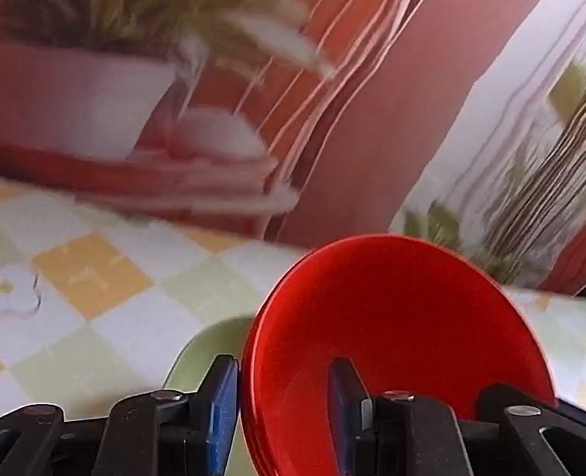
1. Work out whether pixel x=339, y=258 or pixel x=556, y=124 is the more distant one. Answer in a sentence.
From the camera's viewpoint, the farther of pixel x=339, y=258 and pixel x=556, y=124 is pixel x=556, y=124.
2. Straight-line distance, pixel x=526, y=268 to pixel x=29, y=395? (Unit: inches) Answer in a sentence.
A straight line from pixel x=526, y=268 to pixel x=29, y=395 would be 25.1 inches long.
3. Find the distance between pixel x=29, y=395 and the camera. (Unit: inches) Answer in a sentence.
Along the camera's viewing axis, pixel x=29, y=395 is 10.1 inches out.
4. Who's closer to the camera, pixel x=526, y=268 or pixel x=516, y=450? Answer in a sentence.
Checking pixel x=526, y=268 against pixel x=516, y=450, the one with less depth is pixel x=516, y=450.
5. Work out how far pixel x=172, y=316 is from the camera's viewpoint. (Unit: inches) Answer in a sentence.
Pixel x=172, y=316 appears at a camera distance of 13.1 inches.
